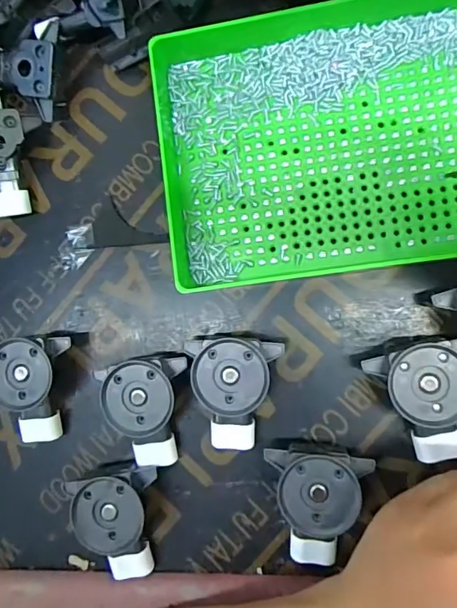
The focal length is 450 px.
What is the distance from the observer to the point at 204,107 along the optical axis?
0.883 feet

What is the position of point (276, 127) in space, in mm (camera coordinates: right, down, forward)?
(29, -106, 265)

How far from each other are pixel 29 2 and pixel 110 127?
0.091 meters

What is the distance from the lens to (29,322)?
11.74 inches

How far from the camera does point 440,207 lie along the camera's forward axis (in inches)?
10.10

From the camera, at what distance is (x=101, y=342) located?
0.293 metres

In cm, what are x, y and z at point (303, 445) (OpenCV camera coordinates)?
(4.4, 8.3, 27.8)

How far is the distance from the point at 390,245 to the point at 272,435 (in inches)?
5.21

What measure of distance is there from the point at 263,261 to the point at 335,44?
13.3cm

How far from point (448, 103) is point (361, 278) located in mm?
110

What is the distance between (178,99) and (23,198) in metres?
0.117

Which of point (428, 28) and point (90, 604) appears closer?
point (428, 28)

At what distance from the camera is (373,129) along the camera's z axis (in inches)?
10.17

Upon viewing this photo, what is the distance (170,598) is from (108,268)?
0.202m

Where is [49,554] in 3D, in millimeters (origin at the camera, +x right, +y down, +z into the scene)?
(-115, 160, 298)

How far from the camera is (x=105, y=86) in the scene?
0.293 metres

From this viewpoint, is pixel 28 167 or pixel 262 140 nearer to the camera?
pixel 262 140

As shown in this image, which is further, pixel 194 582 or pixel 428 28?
pixel 194 582

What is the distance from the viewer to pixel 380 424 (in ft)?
0.901

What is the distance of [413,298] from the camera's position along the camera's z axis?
272 millimetres

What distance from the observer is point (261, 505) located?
0.284 metres
